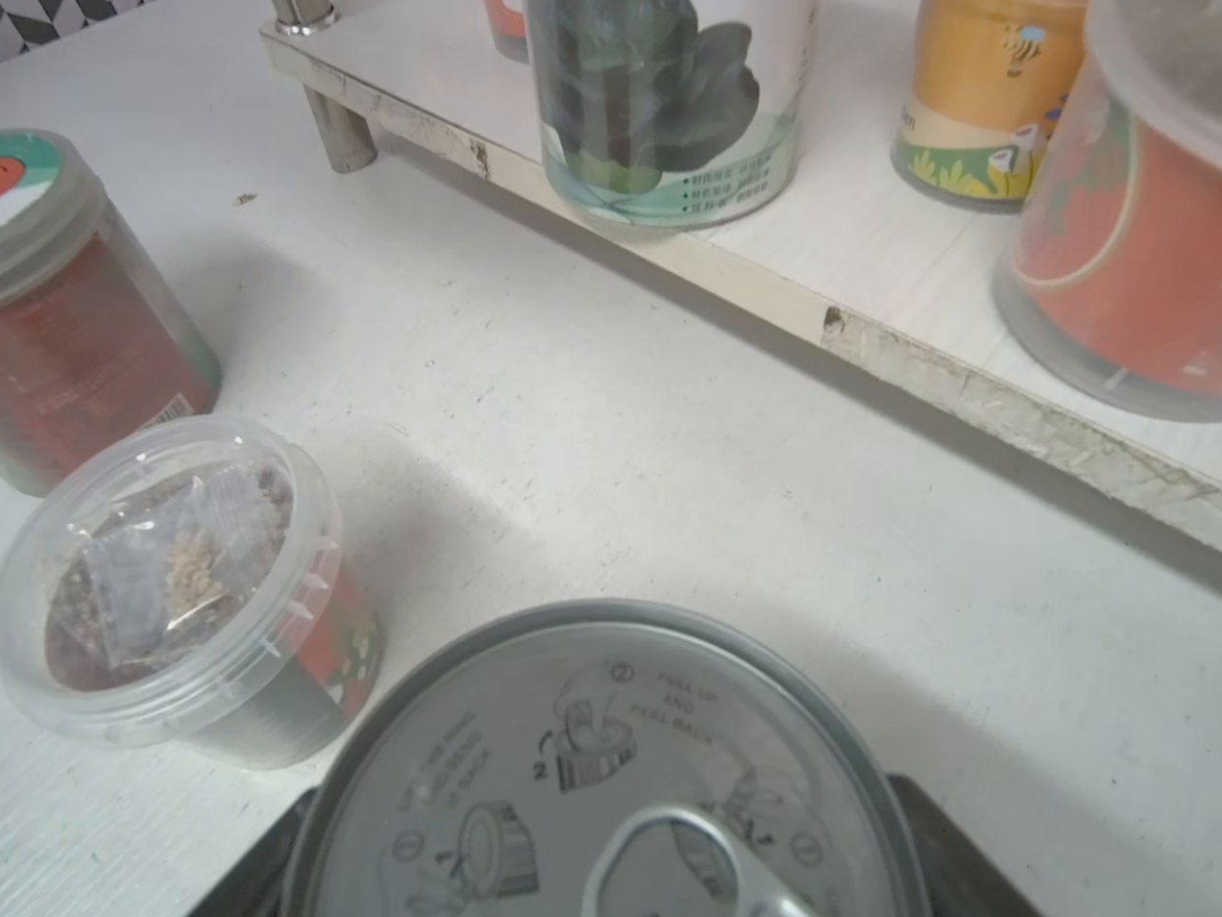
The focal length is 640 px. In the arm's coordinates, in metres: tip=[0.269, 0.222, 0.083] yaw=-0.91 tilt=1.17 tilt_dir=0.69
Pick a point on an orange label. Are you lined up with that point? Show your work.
Orange label: at (1206, 283)
Where the gripper would land if lowered vertically: (593, 883)
Gap right in the image ≈ 0.112 m
Gap up in the image ≈ 0.070 m
Image right, in the arm's axes = (cos(yaw), sin(yaw)) = (cos(-0.91), sin(-0.91)) = (0.614, -0.790)
Image up, in the arm's axes = (-sin(yaw), cos(yaw)) = (0.790, 0.614)
Move = gap right × image right + gap up × image up = 0.112 × (0.614, -0.790) + 0.070 × (0.790, 0.614) = (0.124, -0.045) m
Target = tip + move = (0.269, 0.222) + (0.124, -0.045) = (0.393, 0.177) m
Length of the move = √(0.124² + (-0.045)²) = 0.132 m
Lined up (within 0.02 m)? 0.132 ≥ 0.02, so no
